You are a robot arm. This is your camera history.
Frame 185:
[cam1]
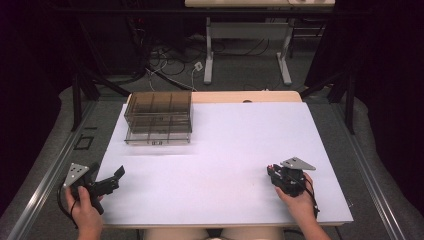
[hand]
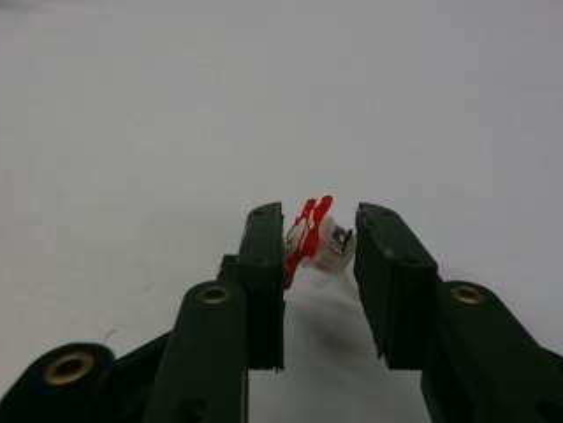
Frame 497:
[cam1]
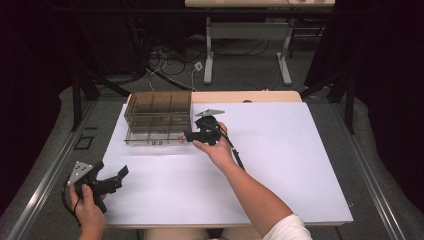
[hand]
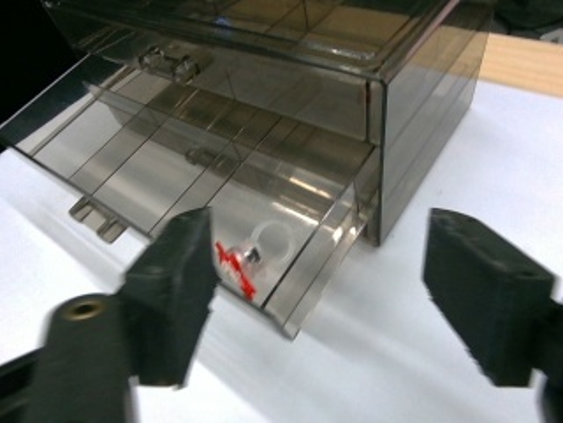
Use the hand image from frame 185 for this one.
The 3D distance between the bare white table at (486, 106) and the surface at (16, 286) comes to 8.8 inches.
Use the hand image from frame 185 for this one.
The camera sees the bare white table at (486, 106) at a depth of 7.5 inches.
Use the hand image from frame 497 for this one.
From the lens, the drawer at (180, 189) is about 10.2 inches away.
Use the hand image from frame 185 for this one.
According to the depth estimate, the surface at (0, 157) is 7.2 inches from the camera.
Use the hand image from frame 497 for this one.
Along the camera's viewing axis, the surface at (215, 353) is 7.3 inches out.
